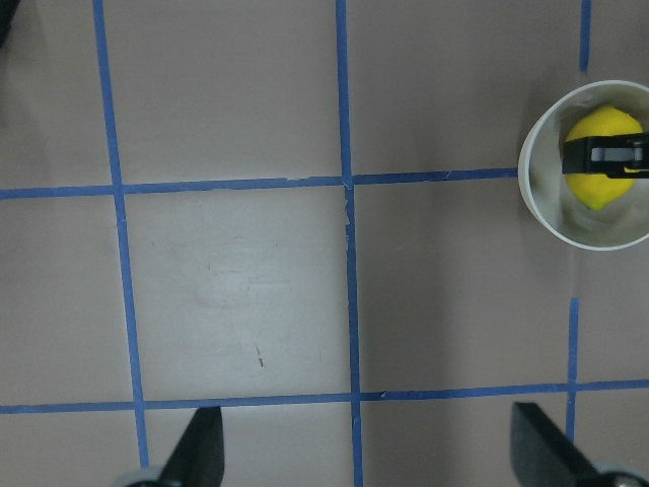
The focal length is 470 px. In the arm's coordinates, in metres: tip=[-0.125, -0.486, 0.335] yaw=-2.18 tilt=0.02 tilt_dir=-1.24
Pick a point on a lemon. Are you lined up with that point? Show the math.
Lemon: pixel (595, 190)
Where the gripper would land: (337, 267)
Offset right in the picture ≈ 0.238 m
Offset up in the picture ≈ 0.076 m
Picture right, in the arm's axes = (cos(yaw), sin(yaw)) = (cos(-2.18), sin(-2.18)) = (-0.572, -0.820)
Picture up, in the arm's axes = (-sin(yaw), cos(yaw)) = (0.820, -0.572)
Move = offset right * picture right + offset up * picture up = 0.238 * (-0.572, -0.820) + 0.076 * (0.820, -0.572) = (-0.074, -0.239) m
Target = tip + move = (-0.125, -0.486) + (-0.074, -0.239) = (-0.199, -0.725) m
Length of the move = sqrt((-0.074)^2 + (-0.239)^2) = 0.250 m
Lined up (within 0.02 m)? 0.250 >= 0.02, so no
